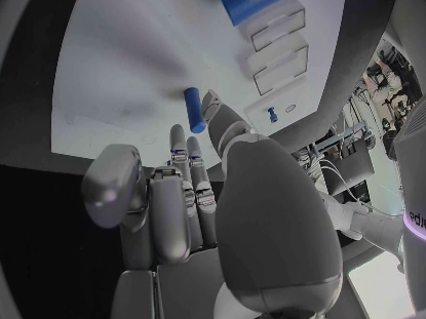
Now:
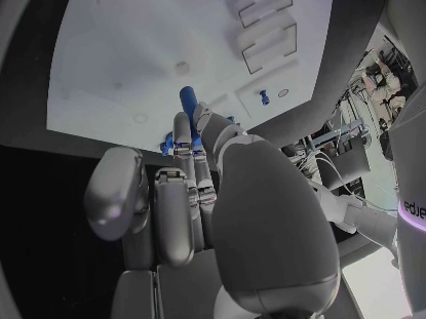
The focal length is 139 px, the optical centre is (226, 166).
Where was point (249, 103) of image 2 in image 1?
[257, 120]
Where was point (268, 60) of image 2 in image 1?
[278, 81]
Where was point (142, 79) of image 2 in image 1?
[149, 104]
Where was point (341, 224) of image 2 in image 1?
[347, 231]
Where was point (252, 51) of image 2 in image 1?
[262, 74]
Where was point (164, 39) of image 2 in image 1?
[173, 64]
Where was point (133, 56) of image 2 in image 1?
[140, 83]
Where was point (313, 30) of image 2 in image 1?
[322, 47]
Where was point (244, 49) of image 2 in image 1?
[256, 73]
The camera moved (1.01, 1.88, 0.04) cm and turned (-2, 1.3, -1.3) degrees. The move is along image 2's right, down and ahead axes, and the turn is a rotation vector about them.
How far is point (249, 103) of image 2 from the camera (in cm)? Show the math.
Match in image 1: (257, 120)
Lens distortion: too large to triangulate
Depth by eye ≈ 25.0 cm
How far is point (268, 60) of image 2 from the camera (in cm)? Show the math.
Match in image 1: (278, 81)
Lens distortion: too large to triangulate
Depth by eye ≈ 14.9 cm
